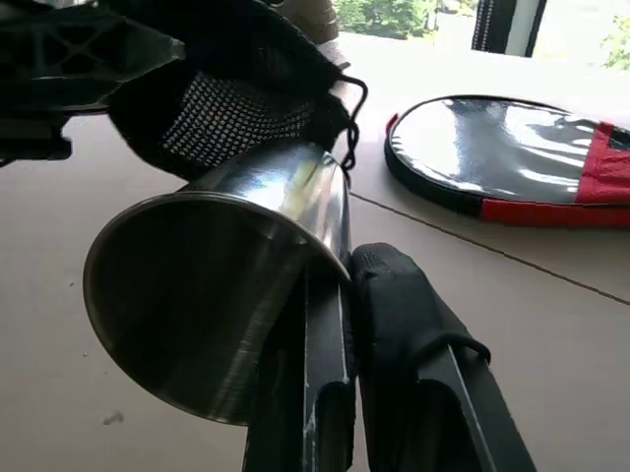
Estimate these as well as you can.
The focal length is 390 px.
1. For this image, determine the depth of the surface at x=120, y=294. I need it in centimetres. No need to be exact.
Depth: 9 cm.
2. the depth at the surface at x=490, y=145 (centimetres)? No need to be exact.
It's about 34 cm away.
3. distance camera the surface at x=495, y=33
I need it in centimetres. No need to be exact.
Approximately 80 cm.
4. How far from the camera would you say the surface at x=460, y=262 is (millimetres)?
Looks like 241 mm.
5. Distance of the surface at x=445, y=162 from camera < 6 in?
No.
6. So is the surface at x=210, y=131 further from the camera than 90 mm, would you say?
Yes.
